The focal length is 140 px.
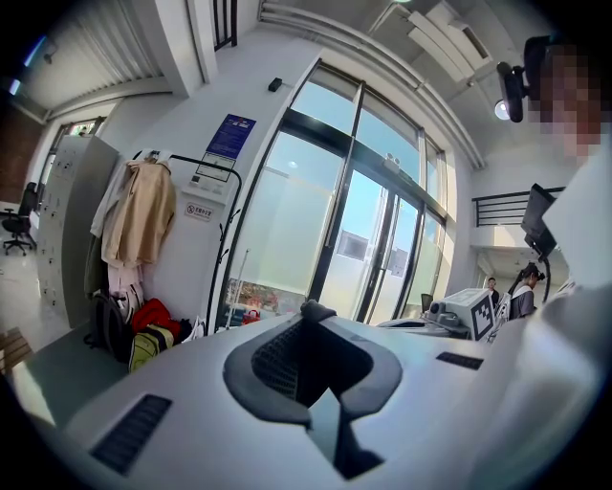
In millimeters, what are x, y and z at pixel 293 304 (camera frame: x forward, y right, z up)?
(1620, -148, -716)

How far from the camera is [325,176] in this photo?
1684 millimetres

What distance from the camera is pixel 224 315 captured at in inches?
56.36

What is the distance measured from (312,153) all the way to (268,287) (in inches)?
66.69

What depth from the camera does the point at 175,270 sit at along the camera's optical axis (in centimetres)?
98.9

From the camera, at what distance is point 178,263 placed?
0.997 metres

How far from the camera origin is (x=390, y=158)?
173.8 cm

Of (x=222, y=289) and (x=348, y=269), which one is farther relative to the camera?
(x=348, y=269)

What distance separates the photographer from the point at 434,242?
7.199 ft

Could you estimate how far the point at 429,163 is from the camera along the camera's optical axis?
2176 millimetres

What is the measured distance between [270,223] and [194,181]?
0.828 meters

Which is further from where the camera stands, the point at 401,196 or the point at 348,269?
the point at 401,196

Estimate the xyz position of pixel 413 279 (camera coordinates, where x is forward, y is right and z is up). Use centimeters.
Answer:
(199.8, 174.9, -58.5)

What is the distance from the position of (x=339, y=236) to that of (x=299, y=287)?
0.762 metres

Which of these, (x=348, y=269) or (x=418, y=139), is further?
(x=418, y=139)

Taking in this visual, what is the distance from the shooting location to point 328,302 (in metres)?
1.692

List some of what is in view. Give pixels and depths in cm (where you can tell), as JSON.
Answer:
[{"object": "white wall", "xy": [182, 104]}, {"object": "blue notice", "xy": [231, 135], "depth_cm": 104.1}]

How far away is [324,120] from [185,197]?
1846mm
